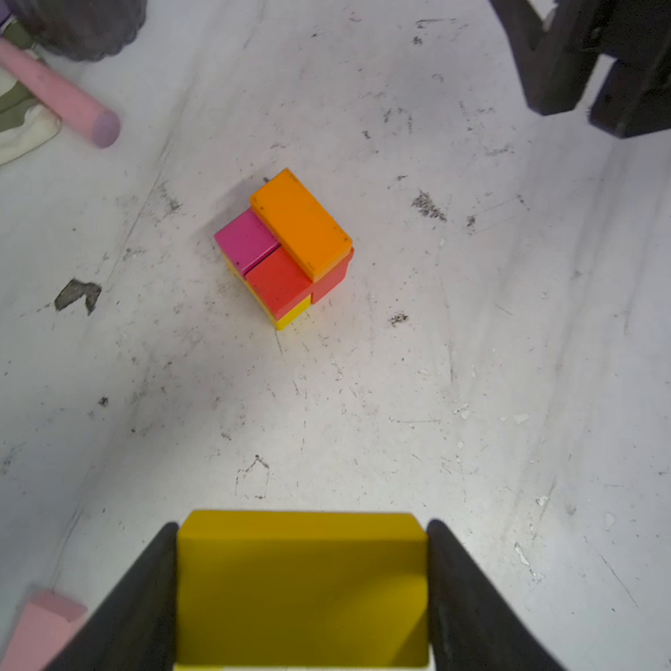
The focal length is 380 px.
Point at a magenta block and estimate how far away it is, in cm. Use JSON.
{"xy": [245, 241], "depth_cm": 22.4}
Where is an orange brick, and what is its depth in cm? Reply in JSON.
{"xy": [301, 223], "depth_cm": 20.9}
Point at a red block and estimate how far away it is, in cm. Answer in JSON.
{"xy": [277, 281], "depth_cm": 21.9}
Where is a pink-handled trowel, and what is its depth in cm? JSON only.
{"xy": [51, 97], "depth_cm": 27.0}
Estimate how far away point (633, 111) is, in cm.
12.1
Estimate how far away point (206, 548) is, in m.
0.083
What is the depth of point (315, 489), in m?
0.235
